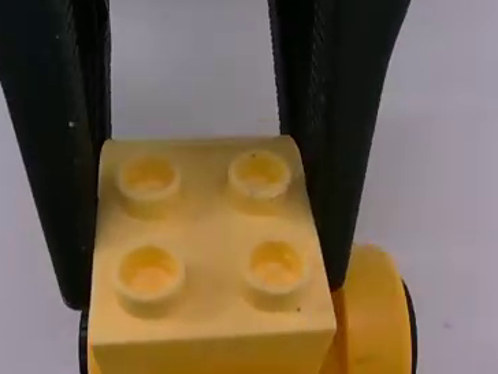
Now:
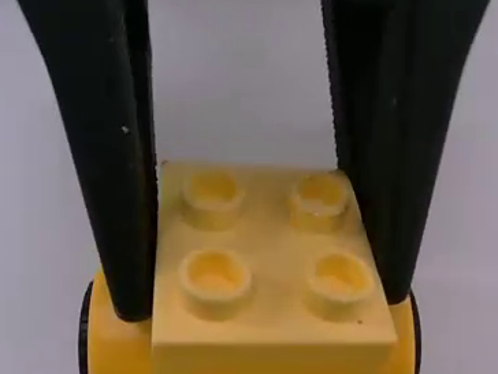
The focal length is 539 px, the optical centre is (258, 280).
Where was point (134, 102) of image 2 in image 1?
moved
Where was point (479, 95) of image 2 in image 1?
[425, 91]
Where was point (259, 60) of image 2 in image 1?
[206, 61]
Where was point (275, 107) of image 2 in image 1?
[222, 108]
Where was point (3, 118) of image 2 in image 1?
out of view
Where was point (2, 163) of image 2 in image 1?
out of view
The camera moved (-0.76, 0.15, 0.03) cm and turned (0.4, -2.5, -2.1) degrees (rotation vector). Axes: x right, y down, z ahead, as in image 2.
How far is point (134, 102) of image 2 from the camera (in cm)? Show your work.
Same point in image 1: it moved, so can't triangulate
Depth by eye ≈ 6.7 cm
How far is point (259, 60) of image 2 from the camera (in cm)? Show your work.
Same point in image 1: (206, 61)
Lens distortion: small
Corrected for the turn = (206, 61) rotated by (-0.4, 2.5, 2.1) degrees = (238, 65)
Disparity in x = 238 - 259 = -21 px
Pixels from centre = 238 - 258 = -20 px
Depth = (focal length × move right - pixels from centre × move ahead) / disparity = (539 × (-0.76) - (-20) × 0.03) / (-21) = (-409.64 - (-0.6)) / (-21) = -409.04 / (-21) = 19.5 cm
